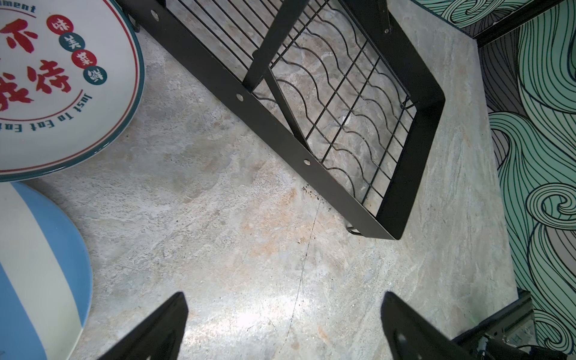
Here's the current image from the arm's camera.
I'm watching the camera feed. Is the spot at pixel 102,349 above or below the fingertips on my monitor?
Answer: below
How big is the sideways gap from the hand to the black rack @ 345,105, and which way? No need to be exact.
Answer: right: 11 centimetres
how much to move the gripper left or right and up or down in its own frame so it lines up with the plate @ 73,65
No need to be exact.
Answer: left: 20 centimetres, up: 10 centimetres
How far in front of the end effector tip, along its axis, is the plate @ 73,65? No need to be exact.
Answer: 16 centimetres
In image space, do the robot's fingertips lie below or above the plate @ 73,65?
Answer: below
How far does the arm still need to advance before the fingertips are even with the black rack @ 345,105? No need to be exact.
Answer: 29 centimetres
